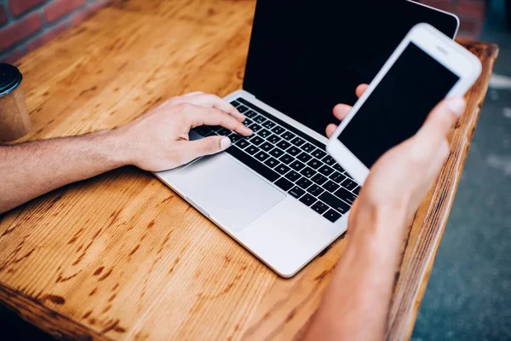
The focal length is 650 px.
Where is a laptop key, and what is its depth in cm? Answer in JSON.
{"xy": [253, 164], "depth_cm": 94.9}
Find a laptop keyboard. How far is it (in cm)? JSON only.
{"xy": [290, 161], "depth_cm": 95.1}
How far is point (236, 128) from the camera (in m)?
0.992
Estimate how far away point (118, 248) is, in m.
0.853
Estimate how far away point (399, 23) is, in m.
0.892
